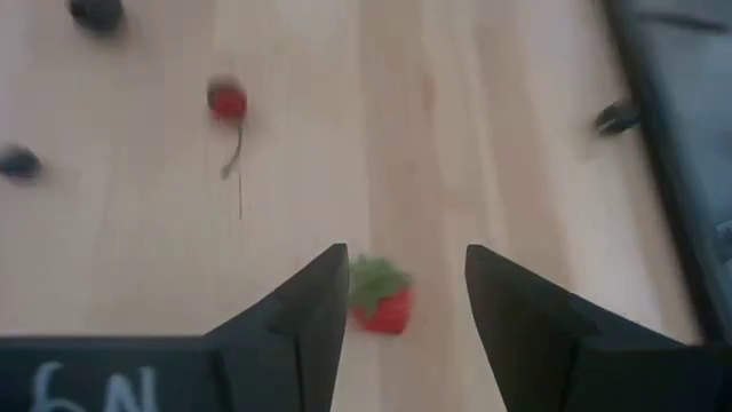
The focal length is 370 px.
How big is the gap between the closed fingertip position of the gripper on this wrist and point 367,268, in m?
0.097

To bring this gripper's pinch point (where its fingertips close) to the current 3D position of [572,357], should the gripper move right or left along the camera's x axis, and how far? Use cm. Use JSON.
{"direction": "right", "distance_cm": 2.1}

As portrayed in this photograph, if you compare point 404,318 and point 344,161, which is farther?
point 344,161

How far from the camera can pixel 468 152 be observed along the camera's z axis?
0.841 ft

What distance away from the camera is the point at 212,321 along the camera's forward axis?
0.183 metres

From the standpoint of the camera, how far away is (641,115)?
0.310 m

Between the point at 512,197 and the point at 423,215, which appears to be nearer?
the point at 423,215

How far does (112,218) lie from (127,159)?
0.032m

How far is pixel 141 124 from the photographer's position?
0.200 metres

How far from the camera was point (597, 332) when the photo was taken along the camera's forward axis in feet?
0.187

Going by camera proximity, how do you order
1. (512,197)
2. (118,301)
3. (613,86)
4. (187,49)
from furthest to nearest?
(613,86)
(512,197)
(187,49)
(118,301)

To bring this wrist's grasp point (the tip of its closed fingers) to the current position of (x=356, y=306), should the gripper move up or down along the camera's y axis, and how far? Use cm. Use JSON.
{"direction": "down", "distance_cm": 3.4}

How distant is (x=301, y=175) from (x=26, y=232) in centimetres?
13.2

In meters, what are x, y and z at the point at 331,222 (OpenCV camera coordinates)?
(-0.020, 0.010, 0.214)

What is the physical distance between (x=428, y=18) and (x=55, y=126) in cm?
24.8

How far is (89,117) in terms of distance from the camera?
0.193 metres

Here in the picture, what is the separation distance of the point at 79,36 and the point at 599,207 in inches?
13.95

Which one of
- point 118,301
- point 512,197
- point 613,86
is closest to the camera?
point 118,301

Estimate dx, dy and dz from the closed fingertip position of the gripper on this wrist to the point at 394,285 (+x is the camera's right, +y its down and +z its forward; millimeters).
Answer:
(4, 23, 84)

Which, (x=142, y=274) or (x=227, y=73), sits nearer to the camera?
(x=142, y=274)

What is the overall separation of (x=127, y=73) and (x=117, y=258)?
0.103m

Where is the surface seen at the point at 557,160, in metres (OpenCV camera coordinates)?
(0.145, -0.033, 0.278)

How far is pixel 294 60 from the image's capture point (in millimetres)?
238

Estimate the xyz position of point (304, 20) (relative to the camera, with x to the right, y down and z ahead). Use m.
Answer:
(-0.041, -0.125, 0.250)

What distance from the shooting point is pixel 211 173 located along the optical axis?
7.99 inches

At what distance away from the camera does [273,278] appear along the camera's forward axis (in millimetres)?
197

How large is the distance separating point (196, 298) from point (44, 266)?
0.068 metres
